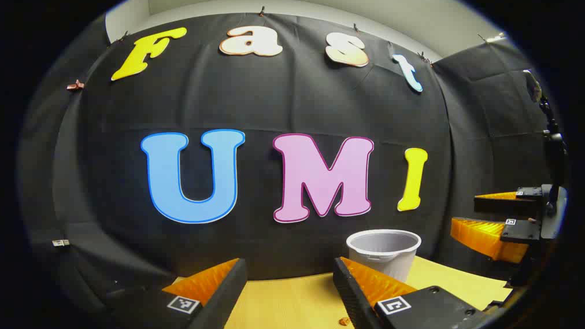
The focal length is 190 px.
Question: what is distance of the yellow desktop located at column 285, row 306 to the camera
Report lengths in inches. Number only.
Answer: 15.6

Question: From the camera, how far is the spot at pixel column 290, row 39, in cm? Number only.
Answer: 53.7

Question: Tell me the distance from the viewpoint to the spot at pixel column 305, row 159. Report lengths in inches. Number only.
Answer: 21.3

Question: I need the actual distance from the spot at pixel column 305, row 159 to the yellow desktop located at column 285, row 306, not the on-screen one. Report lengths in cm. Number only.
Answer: 51.9

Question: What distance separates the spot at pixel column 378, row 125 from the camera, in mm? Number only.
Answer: 618

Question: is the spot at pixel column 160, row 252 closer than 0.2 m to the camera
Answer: no

